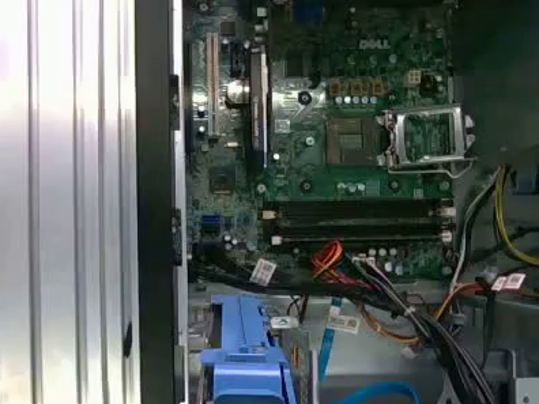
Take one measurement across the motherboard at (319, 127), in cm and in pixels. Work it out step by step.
True span ≈ 21.1 cm
Edge pixels: (311, 255), (328, 9)
Span in pixels = sqrt((328 - 311)^2 + (255 - 9)^2) = 247 px
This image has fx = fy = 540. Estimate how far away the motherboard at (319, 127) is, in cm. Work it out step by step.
Depth = focal length * true span / span in pixels = 540 * 21.1 / 247 = 46.1 cm
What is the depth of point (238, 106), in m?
0.452
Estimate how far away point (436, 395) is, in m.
0.471
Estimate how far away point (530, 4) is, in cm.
35.9
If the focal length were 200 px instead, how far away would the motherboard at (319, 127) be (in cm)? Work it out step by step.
Depth = focal length * true span / span in pixels = 200 * 21.1 / 247 = 17.1 cm
